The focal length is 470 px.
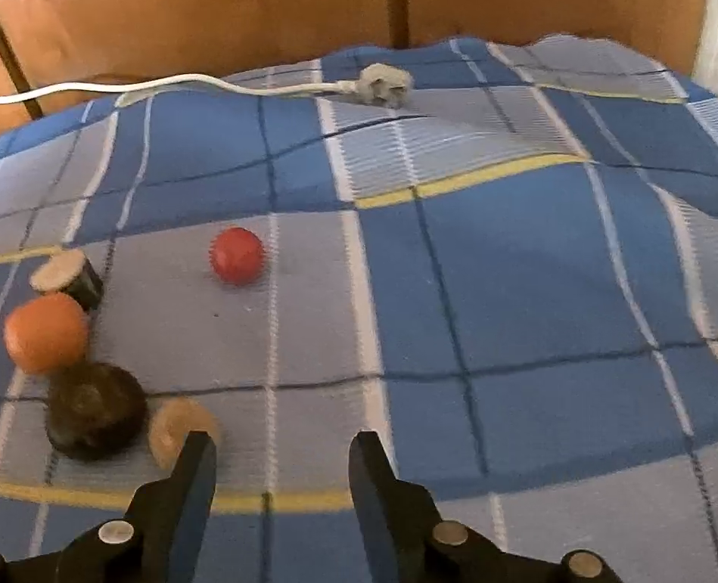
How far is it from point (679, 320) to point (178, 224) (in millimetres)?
272

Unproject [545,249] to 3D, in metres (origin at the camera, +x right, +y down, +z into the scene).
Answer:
(0.093, -0.021, 0.219)

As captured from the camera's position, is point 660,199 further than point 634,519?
Yes

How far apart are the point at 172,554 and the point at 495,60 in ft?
1.406

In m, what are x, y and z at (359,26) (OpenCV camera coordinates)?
(0.009, -0.249, 0.390)

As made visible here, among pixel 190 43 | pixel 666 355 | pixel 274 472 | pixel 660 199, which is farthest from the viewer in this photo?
pixel 190 43

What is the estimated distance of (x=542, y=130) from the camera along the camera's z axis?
29.6 centimetres

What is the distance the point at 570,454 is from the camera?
0.507 ft

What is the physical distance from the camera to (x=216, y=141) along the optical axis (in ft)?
0.938

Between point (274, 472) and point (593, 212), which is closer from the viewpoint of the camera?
point (274, 472)

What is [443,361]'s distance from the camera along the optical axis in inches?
7.25

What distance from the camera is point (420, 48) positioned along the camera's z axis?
410mm

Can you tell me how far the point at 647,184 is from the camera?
211 mm

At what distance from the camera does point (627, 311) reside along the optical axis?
19.7 centimetres

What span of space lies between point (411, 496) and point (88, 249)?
23.8 cm

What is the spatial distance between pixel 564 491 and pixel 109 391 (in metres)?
0.174

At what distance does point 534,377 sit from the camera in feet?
0.583

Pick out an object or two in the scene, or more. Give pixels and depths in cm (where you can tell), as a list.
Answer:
- worktop (518, 321): 19.6 cm
- small pale fruit (178, 423)
- red tomato (237, 255): 20.7 cm
- dark round fruit (94, 409): 15.0 cm
